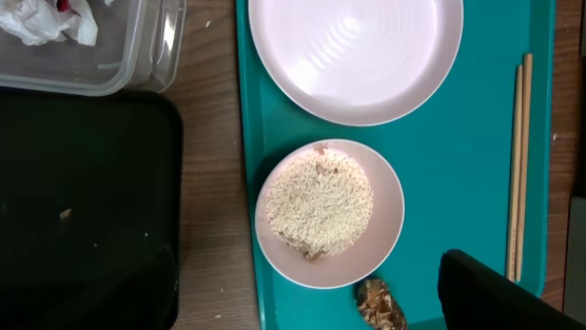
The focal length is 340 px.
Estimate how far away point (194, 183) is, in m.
0.287
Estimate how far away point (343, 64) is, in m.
0.301
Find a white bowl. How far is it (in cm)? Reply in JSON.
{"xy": [336, 271], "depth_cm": 28.8}
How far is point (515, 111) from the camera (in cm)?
35.0
